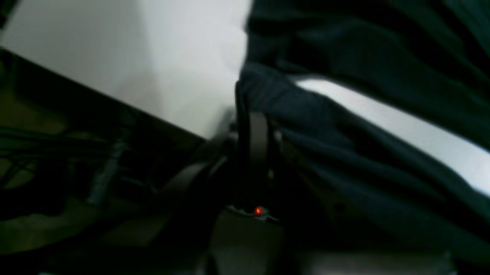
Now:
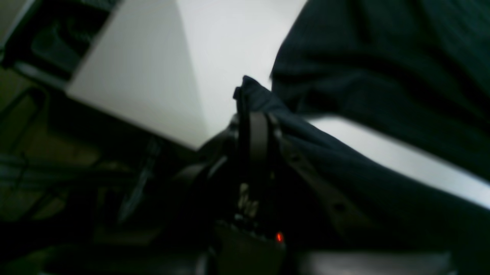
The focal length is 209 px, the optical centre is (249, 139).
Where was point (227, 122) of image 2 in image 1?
[187, 79]
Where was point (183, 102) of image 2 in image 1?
[131, 51]
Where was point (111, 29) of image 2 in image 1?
out of view
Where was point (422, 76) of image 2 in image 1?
[429, 34]
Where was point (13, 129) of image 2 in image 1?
out of view
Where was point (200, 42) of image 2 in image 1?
out of view
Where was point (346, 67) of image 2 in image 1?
[341, 16]
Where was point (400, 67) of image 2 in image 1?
[405, 19]
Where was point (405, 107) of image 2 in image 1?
[406, 70]
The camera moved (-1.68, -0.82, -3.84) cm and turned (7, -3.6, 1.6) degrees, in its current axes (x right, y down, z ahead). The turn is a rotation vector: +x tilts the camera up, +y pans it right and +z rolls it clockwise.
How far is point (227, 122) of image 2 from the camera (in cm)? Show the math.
Match in image 1: (187, 79)
Lens distortion: small
With the camera's turn undone = (187, 79) rotated by (-7, 3.6, -1.6) degrees = (201, 108)
Parallax in x = 201 - 227 = -26 px
Pixels from centre = 201 - 249 = -48 px
Depth = (focal length · move right - pixels from centre · move ahead) / parallax = (209 · (-1.68) - (-48) · (-3.84)) / (-26) = (-351.12 - 184.32) / (-26) = -535.44 / (-26) = 20.6 cm
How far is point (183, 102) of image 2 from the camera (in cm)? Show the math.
Match in image 1: (131, 51)
Lens distortion: small
With the camera's turn undone = (131, 51) rotated by (-7, 3.6, -1.6) degrees = (150, 85)
Parallax in x = 150 - 183 = -33 px
Pixels from centre = 150 - 249 = -99 px
Depth = (focal length · move right - pixels from centre · move ahead) / parallax = (209 · (-1.68) - (-99) · (-3.84)) / (-33) = (-351.12 - 380.16) / (-33) = -731.28 / (-33) = 22.2 cm
